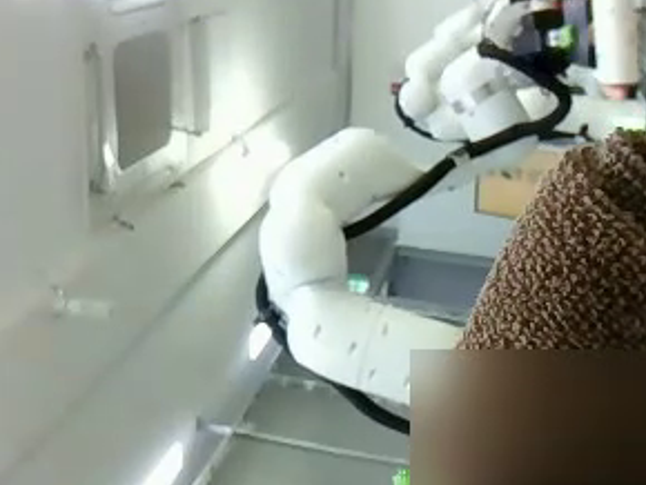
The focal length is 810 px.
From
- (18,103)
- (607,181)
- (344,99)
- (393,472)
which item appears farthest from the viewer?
(344,99)

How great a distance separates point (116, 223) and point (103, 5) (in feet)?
2.792

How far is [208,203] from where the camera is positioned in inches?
155.11

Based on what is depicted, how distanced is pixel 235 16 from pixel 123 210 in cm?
135.2

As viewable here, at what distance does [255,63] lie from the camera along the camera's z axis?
14.124ft

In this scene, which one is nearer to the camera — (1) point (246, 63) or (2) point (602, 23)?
(2) point (602, 23)

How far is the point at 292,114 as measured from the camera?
492.8 centimetres

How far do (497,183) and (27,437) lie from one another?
205.9 cm

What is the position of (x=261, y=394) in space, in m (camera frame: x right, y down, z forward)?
(-0.361, 0.904, 4.751)

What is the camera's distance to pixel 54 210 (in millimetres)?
2672

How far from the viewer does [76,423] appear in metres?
2.963

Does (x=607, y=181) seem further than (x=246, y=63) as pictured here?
No

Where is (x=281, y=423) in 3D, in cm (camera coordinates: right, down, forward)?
(-22.7, 101.5, 446.5)

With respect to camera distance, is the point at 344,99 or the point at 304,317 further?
the point at 344,99

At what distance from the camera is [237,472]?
4.124m

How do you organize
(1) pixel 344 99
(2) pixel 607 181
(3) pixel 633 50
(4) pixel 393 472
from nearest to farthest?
(2) pixel 607 181
(3) pixel 633 50
(4) pixel 393 472
(1) pixel 344 99

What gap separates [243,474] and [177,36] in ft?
7.318

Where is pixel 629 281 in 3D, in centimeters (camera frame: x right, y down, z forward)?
(4.6, 0.6, 11.7)

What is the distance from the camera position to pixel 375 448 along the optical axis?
4.328m

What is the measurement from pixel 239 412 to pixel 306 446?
1.598 feet

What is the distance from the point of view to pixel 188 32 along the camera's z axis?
138.14 inches

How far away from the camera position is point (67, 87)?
2.656m

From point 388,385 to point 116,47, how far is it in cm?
238.6
